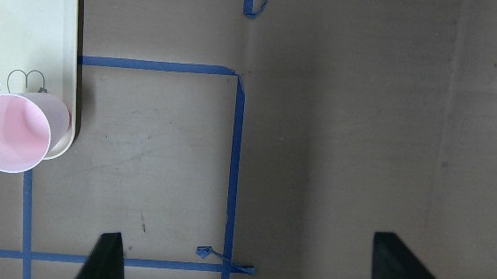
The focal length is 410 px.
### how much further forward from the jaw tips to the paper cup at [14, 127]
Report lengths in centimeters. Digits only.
28.1

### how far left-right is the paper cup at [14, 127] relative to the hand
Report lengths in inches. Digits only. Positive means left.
+9.3

